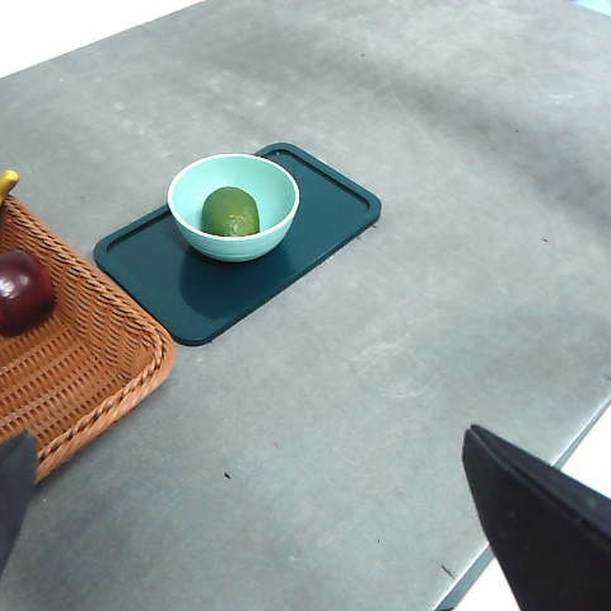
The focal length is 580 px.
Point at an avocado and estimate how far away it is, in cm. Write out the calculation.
Position in the image: (232, 211)
Edge pixels: (203, 211), (257, 211)
Size in the image = 257 - 203 = 54 px
Real size ≈ 5.0 cm
Distance = focal length * real size / size in the image = 580 * 5.0 / 54 = 53.7 cm
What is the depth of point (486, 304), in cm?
51.4
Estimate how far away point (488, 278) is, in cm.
53.2
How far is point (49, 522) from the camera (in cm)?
39.7
